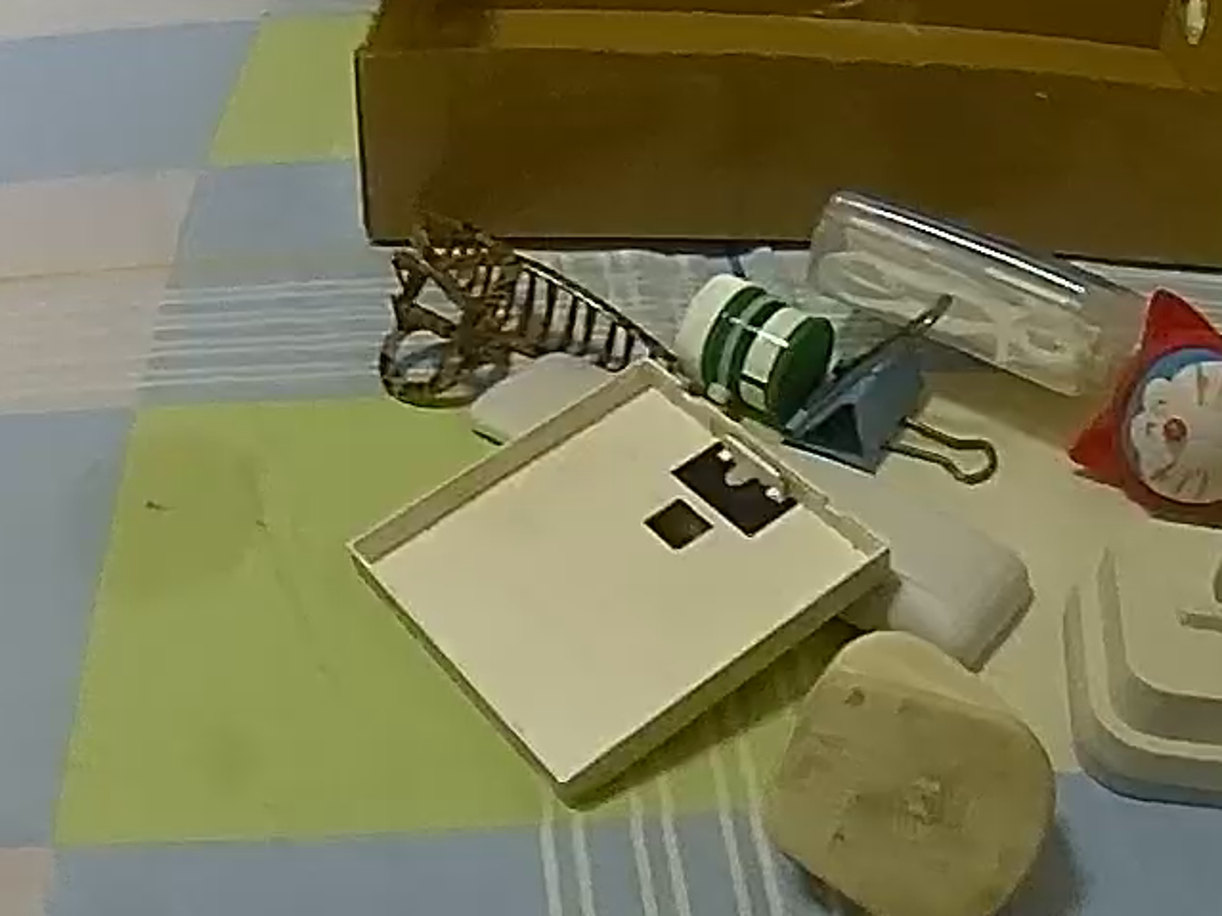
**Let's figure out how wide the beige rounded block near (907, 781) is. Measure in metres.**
0.051

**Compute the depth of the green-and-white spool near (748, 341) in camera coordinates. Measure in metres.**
0.367

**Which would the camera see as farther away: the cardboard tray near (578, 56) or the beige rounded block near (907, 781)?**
cardboard tray

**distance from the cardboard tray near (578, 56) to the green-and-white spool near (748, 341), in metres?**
0.106

